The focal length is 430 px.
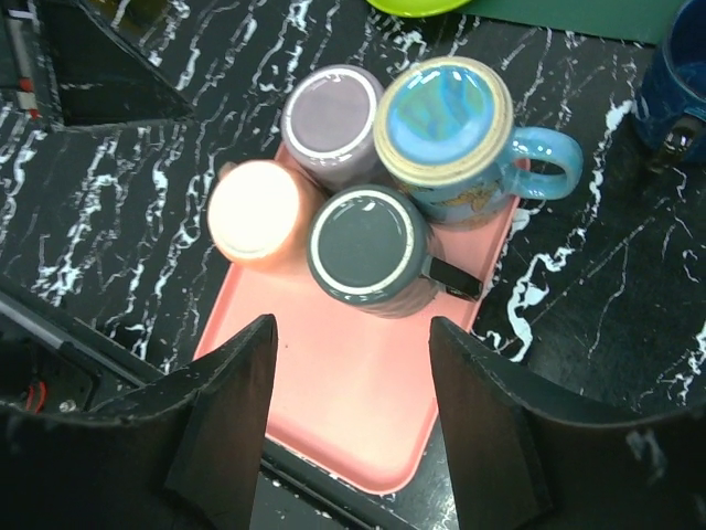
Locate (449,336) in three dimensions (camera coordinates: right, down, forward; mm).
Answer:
(26, 19, 122)

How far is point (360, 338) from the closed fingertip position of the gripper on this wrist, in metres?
0.218

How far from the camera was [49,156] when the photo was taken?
0.522 meters

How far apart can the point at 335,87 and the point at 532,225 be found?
0.604ft

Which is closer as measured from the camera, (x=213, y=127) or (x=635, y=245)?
(x=635, y=245)

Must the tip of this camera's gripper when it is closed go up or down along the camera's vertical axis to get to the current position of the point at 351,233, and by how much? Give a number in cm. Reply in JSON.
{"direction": "up", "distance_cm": 4.3}

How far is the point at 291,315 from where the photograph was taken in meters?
0.386

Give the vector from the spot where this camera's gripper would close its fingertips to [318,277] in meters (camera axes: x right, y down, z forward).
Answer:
(-0.024, -0.014, 0.142)

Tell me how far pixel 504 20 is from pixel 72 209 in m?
0.498

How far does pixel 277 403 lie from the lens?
37.6cm

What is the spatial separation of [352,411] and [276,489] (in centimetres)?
9.7

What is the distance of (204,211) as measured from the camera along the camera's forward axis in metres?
0.438

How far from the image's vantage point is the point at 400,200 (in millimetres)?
282

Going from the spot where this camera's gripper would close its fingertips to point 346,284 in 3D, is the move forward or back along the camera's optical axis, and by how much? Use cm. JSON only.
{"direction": "forward", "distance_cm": 13.3}

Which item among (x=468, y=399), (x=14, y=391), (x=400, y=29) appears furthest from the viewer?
(x=14, y=391)

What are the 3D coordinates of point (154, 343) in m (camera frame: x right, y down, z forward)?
(-0.202, 0.074, 0.429)

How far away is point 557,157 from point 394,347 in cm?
18.7

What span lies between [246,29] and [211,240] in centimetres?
23.4

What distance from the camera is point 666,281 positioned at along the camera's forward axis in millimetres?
306

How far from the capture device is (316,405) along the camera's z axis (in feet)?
1.199

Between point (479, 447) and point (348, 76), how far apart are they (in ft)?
0.936

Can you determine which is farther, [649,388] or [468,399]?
[649,388]

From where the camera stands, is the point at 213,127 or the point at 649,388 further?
the point at 213,127

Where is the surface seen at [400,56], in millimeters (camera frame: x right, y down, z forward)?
(41, -198, 401)

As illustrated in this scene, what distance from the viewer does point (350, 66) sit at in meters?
0.312

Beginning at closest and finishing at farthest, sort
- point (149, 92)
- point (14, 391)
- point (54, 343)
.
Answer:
1. point (149, 92)
2. point (14, 391)
3. point (54, 343)

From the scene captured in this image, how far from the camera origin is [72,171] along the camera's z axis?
19.91 inches
